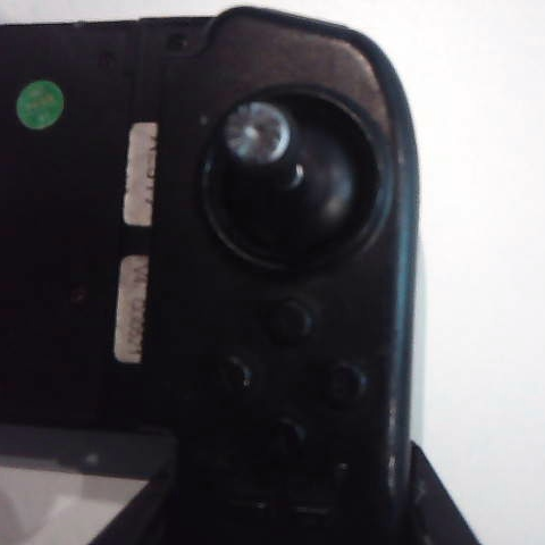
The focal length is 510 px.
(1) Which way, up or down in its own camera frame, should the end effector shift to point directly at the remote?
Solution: Head up to aim at the remote.
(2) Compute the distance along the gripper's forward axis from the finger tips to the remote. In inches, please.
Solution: 0.7 inches or so.
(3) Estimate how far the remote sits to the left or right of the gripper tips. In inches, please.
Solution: 0.6 inches to the left, more or less.
